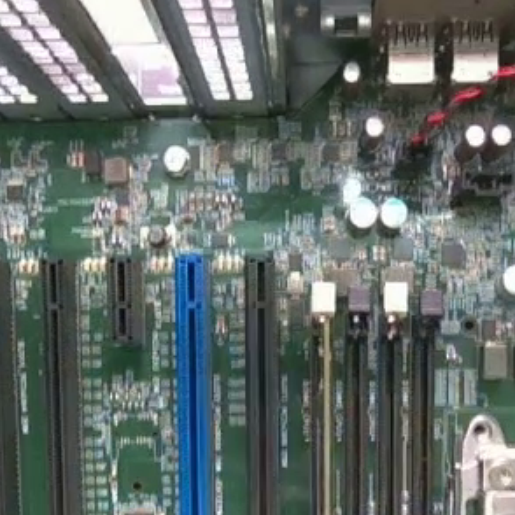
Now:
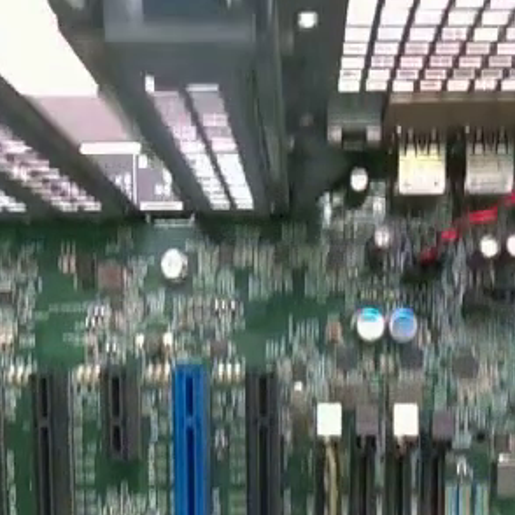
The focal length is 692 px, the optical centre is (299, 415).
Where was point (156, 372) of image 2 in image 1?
[160, 263]
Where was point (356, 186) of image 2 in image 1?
[349, 79]
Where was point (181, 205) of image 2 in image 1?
[184, 101]
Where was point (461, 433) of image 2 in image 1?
[450, 319]
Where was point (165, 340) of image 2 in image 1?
[168, 231]
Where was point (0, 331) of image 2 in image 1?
[12, 224]
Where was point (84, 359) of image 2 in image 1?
[92, 251]
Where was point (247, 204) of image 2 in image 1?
[247, 94]
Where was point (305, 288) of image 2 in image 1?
[301, 181]
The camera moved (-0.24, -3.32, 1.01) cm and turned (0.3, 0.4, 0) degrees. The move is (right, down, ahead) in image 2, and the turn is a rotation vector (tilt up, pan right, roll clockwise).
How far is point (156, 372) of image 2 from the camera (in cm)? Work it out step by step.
Same point in image 1: (160, 263)
Lens distortion: small
Without the rotation = (160, 263) rotated by (-0.3, -0.4, 0) degrees = (155, 267)
Parallax in y = 267 - 372 = -105 px
Pixels from centre = 267 - 415 = -148 px
Depth = (focal length * move down - pixels from centre * move ahead) / parallax = (692 * (-3.32) - (-148) * 1.01) / (-105) = (-2297.44 - (-149.48)) / (-105) = -2147.96 / (-105) = 20.5 cm
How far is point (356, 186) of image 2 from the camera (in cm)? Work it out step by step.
Same point in image 1: (349, 79)
Lens distortion: small
Without the rotation = (349, 79) rotated by (-0.3, -0.4, 0) degrees = (344, 84)
Parallax in y = 84 - 186 = -102 px
Pixels from centre = 84 - 415 = -331 px
Depth = (focal length * move down - pixels from centre * move ahead) / parallax = (692 * (-3.32) - (-331) * 1.01) / (-102) = (-2297.44 - (-334.31)) / (-102) = -1963.13 / (-102) = 19.2 cm
